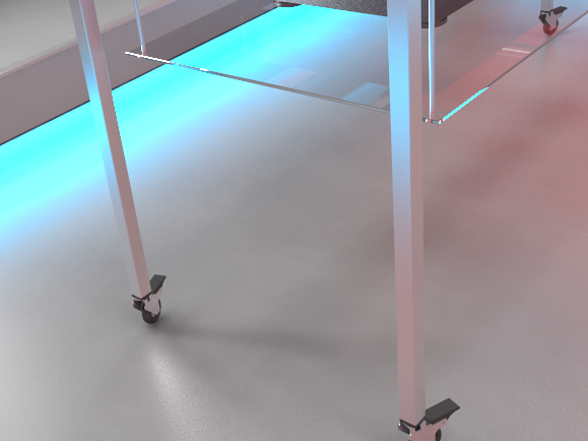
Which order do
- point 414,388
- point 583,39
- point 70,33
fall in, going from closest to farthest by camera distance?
point 414,388, point 70,33, point 583,39

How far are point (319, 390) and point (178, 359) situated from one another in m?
0.25

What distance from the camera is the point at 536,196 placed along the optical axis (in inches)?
71.3

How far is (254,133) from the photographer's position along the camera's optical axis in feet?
7.13

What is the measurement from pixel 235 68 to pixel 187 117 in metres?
1.07

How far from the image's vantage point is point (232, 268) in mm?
1679

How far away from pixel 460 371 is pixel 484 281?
0.24 metres

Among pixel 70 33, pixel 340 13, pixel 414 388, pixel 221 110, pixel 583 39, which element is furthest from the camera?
pixel 583 39

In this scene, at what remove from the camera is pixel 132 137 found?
2.21 m

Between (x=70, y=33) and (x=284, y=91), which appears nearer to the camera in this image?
(x=70, y=33)

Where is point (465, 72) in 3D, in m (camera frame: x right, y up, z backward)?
(0.21, 0.19, -1.15)

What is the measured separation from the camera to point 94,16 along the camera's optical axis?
1253 millimetres

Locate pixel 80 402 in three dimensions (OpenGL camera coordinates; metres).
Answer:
(-0.33, -0.29, -1.39)

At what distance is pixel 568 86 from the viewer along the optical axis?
2.24m

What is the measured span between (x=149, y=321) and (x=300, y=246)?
1.14ft

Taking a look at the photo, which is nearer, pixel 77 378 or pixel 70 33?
pixel 77 378

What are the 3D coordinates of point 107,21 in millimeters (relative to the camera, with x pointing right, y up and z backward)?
(-465, 495, -2216)

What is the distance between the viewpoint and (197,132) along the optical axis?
2204mm

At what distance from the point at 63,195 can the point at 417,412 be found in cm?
109

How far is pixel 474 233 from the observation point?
1716 millimetres

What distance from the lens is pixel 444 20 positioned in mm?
1303

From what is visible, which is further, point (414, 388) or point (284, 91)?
point (284, 91)

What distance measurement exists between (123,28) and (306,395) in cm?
121
